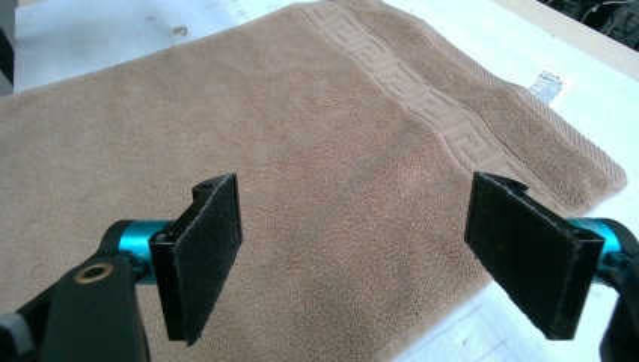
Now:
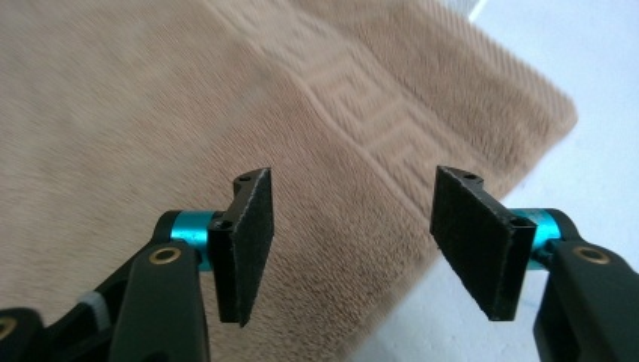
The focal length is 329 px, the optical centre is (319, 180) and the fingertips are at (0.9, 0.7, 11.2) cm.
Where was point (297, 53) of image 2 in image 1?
[432, 114]
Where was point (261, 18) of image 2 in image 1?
[405, 88]
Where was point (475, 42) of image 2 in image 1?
[556, 124]
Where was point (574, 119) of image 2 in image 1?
[625, 183]
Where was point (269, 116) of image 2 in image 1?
[420, 151]
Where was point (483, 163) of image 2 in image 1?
[558, 200]
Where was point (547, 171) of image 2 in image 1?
[604, 211]
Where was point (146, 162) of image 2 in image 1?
[338, 169]
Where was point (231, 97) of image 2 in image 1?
[390, 135]
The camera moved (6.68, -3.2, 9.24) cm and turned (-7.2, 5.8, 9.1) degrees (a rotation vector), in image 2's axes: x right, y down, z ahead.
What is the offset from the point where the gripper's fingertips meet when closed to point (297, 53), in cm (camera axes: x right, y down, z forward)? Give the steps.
Same point in image 1: (432, 114)
Lens distortion: small
With the camera's turn undone = (432, 114) rotated by (7.2, -5.8, -9.1) degrees = (384, 57)
Parallax in x = 384 − 297 = 87 px
Pixels from centre = 384 − 319 = 65 px
Depth = (focal length × move right − pixels from centre × move ahead) ÷ parallax = (329 × 6.68 − 65 × 9.24) ÷ 87 = (2197.72 − 600.6) ÷ 87 = 1597.12 ÷ 87 = 18.4 cm
Right of the camera = (x − centre x) × depth ÷ focal length = (297 − 319) × 18.4 ÷ 329 = -1.2 cm
Down from the camera = (y − centre y) × depth ÷ focal length = (53 − 180) × 18.4 ÷ 329 = -7.1 cm
Offset = (right, down, depth) − fingertips = (-1.2, -7.1, 18.4) − (0.9, 0.7, 11.2) = (-2.1, -7.8, 7.2) cm
Would the fingertips close on that exact spot? no
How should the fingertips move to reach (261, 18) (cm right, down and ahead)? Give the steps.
Same point in image 1: (405, 88)
Lens distortion: small
With the camera's turn undone = (405, 88) rotated by (7.2, -5.8, -9.1) degrees = (354, 34)
Parallax in x = 354 − 261 = 93 px
Pixels from centre = 354 − 319 = 35 px
Depth = (focal length × move right − pixels from centre × move ahead) ÷ parallax = (329 × 6.68 − 35 × 9.24) ÷ 93 = (2197.72 − 323.4) ÷ 93 = 1874.32 ÷ 93 = 20.2 cm
Right of the camera = (x − centre x) × depth ÷ focal length = (261 − 319) × 20.2 ÷ 329 = -3.6 cm
Down from the camera = (y − centre y) × depth ÷ focal length = (18 − 180) × 20.2 ÷ 329 = -9.9 cm
Offset = (right, down, depth) − fingertips = (-3.6, -9.9, 20.2) − (0.9, 0.7, 11.2) = (-4.5, -10.6, 9.0) cm
Would the fingertips close on that exact spot? no
